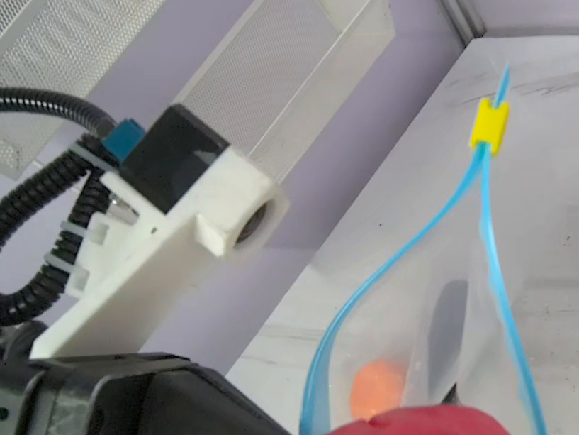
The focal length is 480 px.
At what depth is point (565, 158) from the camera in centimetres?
41.8

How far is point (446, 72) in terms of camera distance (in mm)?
686

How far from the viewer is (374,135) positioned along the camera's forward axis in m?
0.665

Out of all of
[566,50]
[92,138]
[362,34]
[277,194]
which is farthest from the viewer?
[566,50]

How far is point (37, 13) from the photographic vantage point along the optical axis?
0.366 meters

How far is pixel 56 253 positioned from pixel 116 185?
35 millimetres

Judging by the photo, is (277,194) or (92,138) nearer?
(277,194)

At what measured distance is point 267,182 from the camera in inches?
6.45

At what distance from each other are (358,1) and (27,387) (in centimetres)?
45.8

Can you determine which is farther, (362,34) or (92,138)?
(362,34)

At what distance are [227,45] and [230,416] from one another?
45.9 centimetres

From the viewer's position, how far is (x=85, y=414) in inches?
4.92

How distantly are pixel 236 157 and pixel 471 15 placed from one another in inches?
24.19

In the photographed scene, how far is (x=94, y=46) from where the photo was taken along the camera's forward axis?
406 millimetres

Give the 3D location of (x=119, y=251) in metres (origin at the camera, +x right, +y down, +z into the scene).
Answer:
(-0.057, 0.012, 0.180)

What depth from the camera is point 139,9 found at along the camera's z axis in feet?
1.364

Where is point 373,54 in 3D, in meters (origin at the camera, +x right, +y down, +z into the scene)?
(0.088, -0.152, 0.490)
